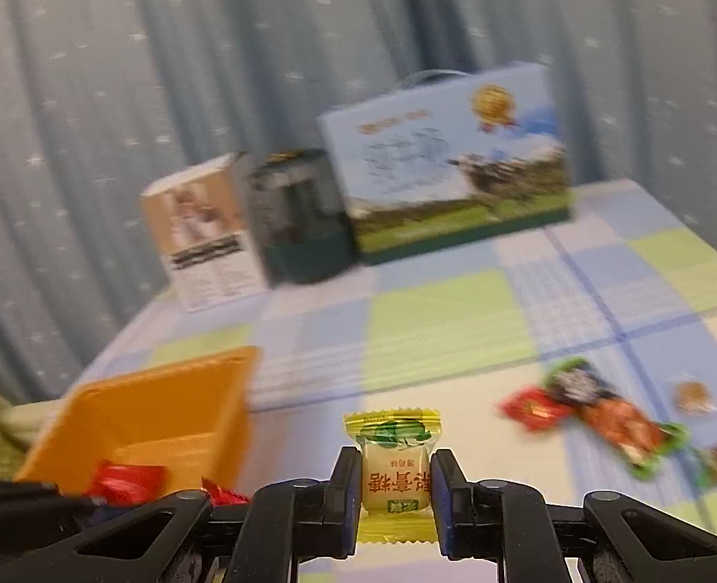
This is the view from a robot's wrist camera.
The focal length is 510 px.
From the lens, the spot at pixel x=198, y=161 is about 0.880m away.
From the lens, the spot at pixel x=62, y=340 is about 1.133m away.
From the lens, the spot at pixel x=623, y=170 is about 0.759m away.
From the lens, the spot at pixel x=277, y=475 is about 0.374m away.
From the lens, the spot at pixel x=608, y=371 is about 0.358m away.
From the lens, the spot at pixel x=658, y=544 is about 0.067m away.
